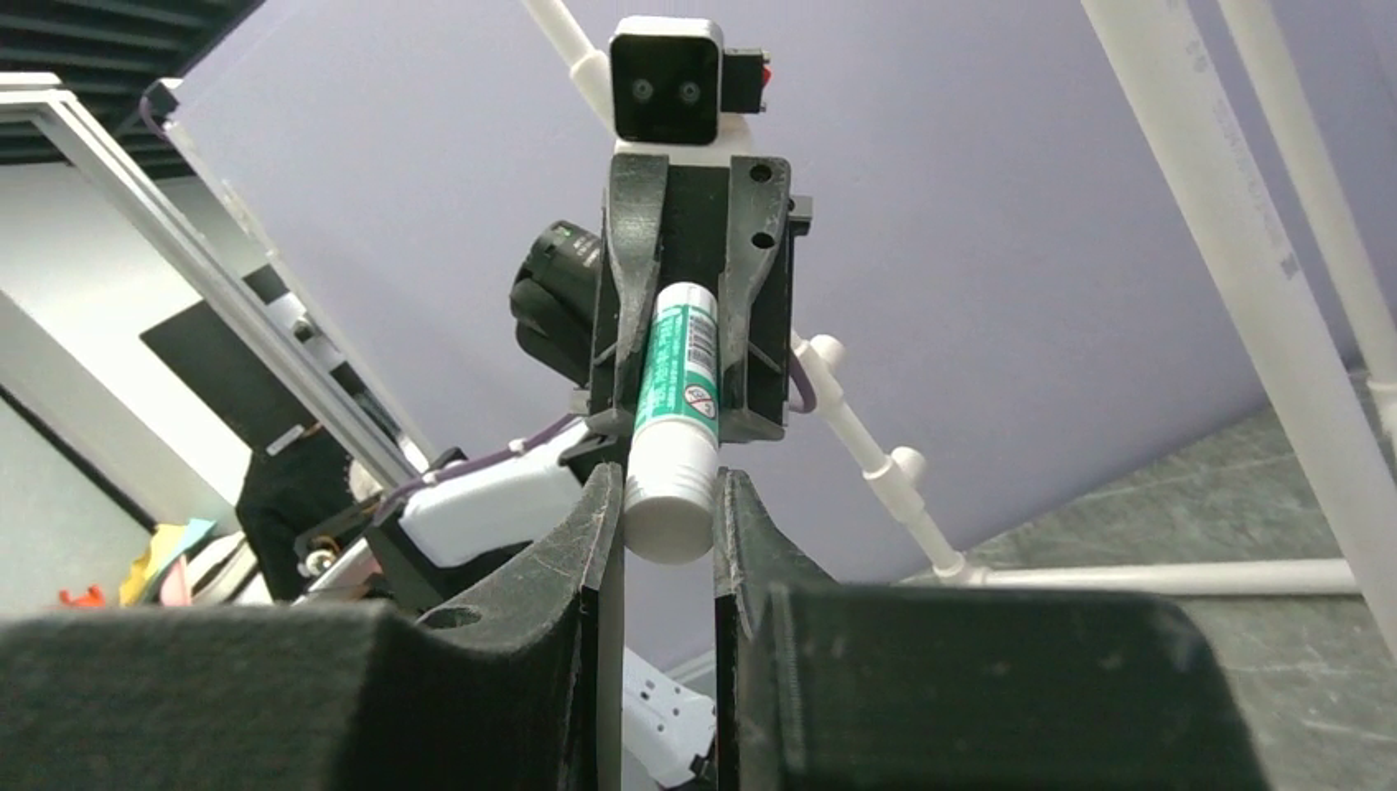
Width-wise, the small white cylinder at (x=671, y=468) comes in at 1.8 cm.
